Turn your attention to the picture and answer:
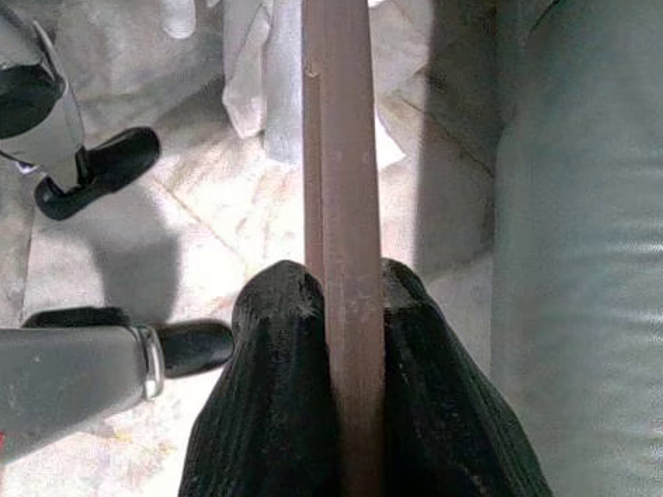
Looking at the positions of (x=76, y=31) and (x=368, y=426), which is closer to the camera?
(x=368, y=426)

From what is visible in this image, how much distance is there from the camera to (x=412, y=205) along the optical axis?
2.467 ft

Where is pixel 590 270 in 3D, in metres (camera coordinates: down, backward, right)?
(0.014, -0.388, 0.172)

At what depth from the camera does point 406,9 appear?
0.800 metres

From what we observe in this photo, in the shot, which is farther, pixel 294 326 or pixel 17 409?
pixel 17 409

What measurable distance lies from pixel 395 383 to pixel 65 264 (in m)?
0.763

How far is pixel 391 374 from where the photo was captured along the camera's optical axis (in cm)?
6.7

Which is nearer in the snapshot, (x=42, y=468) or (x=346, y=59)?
(x=346, y=59)

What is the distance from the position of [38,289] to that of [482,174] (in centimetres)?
61.0

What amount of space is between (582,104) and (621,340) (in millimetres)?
167

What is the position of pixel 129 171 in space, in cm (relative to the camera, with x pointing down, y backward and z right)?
(-10.1, -72.9, -26.6)

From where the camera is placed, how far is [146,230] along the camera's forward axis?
0.734 metres

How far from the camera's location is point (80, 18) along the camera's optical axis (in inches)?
30.36

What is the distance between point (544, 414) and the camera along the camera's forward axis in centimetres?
39.4

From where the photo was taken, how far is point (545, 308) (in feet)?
1.330

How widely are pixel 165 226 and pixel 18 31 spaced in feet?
1.132

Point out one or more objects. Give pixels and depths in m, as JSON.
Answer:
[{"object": "pink bar", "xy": [342, 125], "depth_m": 0.079}]

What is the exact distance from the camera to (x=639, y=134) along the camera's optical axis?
0.392 meters
